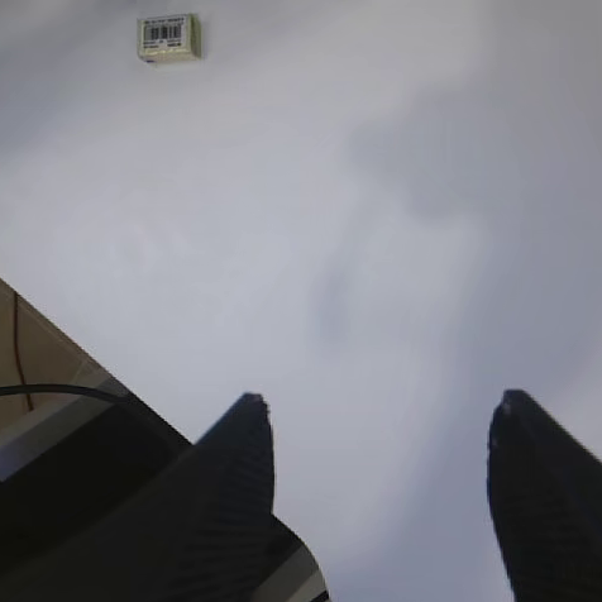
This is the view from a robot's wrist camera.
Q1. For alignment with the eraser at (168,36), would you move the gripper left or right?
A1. Hmm, left.

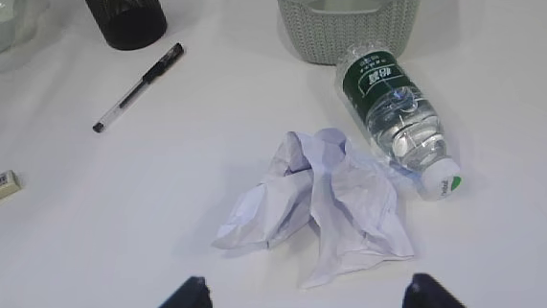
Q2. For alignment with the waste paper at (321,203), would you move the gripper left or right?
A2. Hmm, right.

